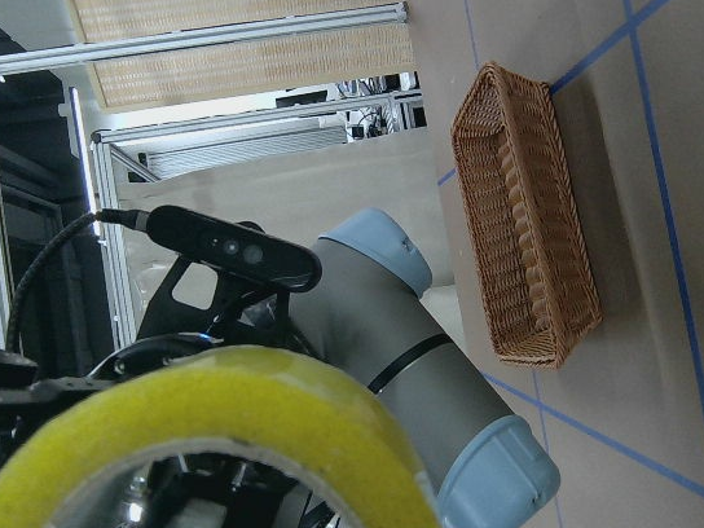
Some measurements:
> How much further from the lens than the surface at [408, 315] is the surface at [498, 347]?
41.1 centimeters
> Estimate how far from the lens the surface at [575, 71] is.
59.3 centimeters
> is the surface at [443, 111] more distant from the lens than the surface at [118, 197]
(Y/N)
N
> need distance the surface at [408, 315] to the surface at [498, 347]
44.8 centimeters
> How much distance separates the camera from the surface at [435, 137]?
123.4 centimeters
